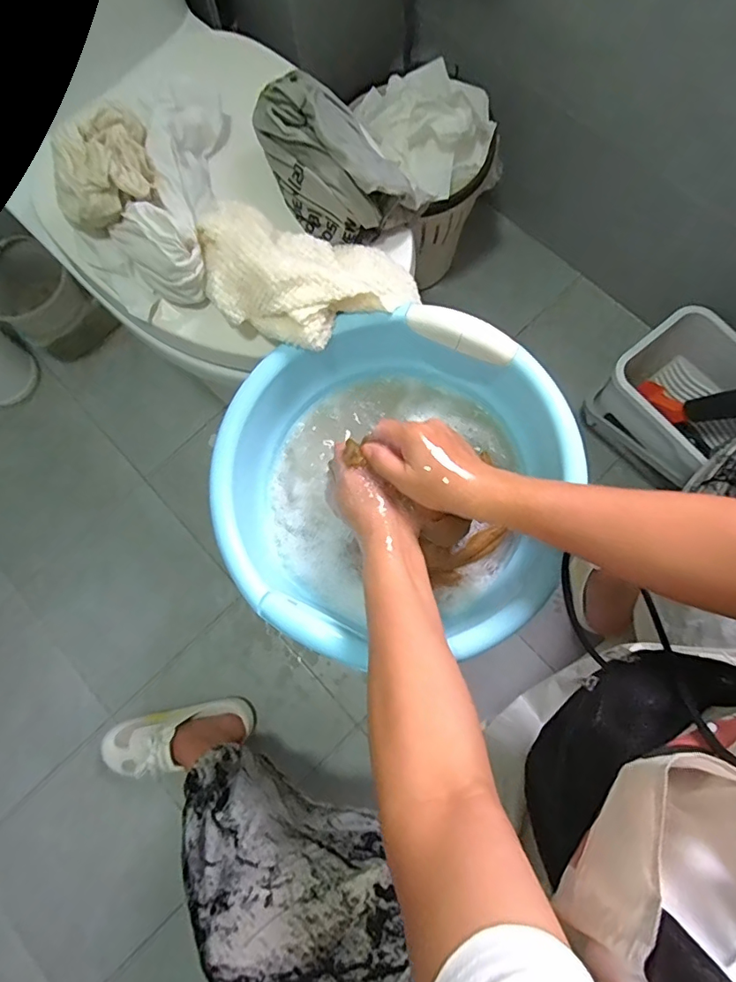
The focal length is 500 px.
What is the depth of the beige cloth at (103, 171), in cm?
49.1
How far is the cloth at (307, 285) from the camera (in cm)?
49.0
